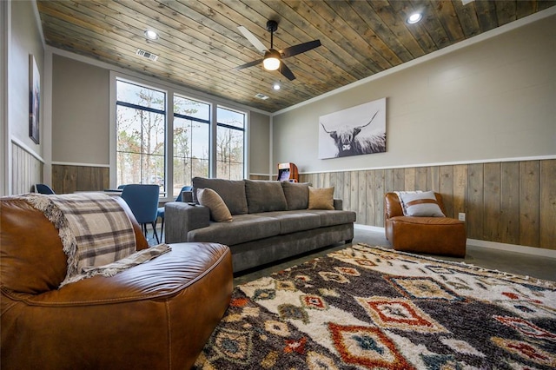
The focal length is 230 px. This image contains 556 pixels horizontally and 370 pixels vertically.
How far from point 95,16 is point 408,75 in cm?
454

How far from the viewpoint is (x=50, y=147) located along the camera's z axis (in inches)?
133

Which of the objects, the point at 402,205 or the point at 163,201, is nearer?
the point at 402,205

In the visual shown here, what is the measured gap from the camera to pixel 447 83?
3.38 meters

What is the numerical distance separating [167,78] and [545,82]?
222 inches

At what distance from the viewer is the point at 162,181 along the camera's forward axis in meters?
4.55

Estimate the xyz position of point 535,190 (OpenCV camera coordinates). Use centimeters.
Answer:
(309, 7, 271)

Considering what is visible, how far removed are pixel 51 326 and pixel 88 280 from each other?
0.58 feet

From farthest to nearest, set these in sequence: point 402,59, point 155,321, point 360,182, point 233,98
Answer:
point 233,98
point 360,182
point 402,59
point 155,321

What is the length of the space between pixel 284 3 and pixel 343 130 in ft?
8.59

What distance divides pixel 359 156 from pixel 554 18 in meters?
2.79

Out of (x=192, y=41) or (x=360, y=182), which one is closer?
(x=192, y=41)

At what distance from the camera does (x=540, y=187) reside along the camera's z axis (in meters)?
2.68

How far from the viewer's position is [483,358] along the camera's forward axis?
1.03 metres

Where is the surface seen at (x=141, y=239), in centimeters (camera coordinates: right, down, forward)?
(-86, 34, 142)

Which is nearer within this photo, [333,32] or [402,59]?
[333,32]

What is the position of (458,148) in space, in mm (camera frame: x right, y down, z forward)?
(2631, -539, 3301)

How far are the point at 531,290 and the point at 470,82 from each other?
2811 mm

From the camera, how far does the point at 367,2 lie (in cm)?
254

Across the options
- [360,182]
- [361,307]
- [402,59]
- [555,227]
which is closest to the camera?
[361,307]

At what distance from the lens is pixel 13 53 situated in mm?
1892

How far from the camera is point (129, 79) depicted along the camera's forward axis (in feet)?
13.4

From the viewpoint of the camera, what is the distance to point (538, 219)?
268cm
